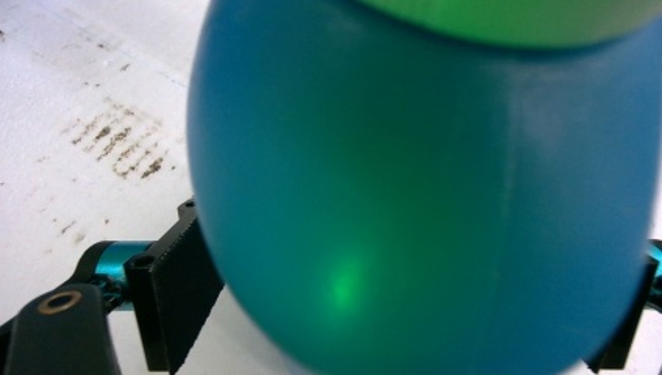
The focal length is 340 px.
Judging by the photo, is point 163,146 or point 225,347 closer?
point 225,347

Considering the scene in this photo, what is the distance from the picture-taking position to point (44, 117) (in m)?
0.221

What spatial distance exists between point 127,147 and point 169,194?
4.7 cm

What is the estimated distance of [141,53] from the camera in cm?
25.7

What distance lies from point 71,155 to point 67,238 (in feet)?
0.185

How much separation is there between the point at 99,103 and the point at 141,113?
0.030 meters

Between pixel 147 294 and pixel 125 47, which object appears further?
pixel 125 47

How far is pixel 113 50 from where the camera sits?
0.840 ft

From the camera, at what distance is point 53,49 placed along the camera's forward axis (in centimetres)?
25.1

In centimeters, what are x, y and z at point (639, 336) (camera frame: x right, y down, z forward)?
(17.7, 8.6, 19.4)

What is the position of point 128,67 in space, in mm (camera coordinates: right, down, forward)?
(-149, -88, 249)

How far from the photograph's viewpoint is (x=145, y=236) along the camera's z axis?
189 millimetres

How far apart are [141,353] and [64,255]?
0.069 metres

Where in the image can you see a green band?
[514,17]

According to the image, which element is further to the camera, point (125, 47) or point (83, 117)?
point (125, 47)

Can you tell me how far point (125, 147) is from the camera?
21.5cm

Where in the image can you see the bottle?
(420, 180)

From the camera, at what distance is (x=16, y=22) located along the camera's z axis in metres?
0.262

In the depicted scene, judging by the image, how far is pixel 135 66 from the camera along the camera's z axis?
0.821 ft
